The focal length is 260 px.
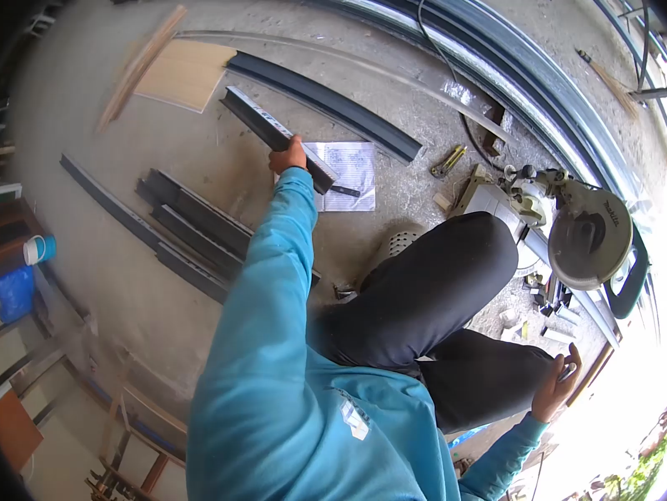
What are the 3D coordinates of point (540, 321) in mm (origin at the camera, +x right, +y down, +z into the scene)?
(880, 297, 795)

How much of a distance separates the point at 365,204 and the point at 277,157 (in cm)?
28.1

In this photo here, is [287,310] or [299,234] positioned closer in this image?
[287,310]

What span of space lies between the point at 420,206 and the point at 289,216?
1.495ft

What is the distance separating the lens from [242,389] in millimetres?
166

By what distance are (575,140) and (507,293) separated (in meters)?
0.67

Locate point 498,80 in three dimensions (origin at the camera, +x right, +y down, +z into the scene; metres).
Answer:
(0.474, -0.504, 0.507)

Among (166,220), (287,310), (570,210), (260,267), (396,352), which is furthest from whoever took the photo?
(166,220)

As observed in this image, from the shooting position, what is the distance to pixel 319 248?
0.77 metres

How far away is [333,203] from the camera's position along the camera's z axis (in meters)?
0.71

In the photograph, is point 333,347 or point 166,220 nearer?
point 333,347

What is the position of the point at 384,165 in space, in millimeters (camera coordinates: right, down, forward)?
(141, -239, 688)

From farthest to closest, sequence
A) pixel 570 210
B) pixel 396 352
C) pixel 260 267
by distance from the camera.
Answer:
pixel 570 210 → pixel 396 352 → pixel 260 267

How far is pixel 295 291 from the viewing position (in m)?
0.30

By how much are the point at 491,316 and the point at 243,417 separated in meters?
0.92

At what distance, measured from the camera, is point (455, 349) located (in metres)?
0.58

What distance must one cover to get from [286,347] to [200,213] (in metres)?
0.61

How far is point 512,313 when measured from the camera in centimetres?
79.0

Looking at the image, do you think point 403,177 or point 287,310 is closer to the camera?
point 287,310

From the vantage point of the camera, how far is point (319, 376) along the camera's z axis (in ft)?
1.18

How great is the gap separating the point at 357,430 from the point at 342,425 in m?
0.03

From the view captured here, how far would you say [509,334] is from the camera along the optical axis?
0.79 metres

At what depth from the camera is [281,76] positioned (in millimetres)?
621
